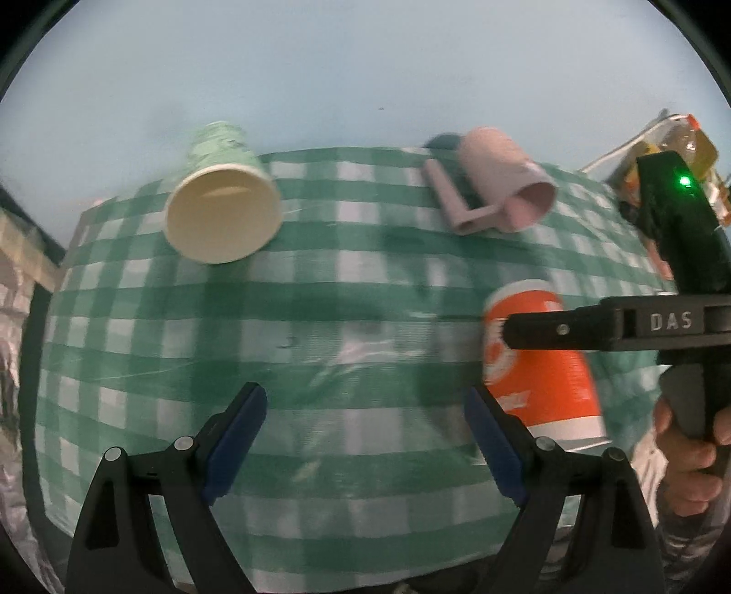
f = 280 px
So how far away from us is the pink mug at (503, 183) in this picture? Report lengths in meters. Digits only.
0.202

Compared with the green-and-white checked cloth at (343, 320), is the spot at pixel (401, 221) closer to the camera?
No

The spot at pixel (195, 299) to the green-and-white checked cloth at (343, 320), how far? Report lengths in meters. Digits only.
0.117

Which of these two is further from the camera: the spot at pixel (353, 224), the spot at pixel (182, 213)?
spot at pixel (353, 224)

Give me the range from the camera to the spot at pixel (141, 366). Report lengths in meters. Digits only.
0.162

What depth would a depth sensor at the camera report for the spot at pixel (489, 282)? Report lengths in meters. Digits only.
0.220

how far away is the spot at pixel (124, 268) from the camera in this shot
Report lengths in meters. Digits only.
0.191

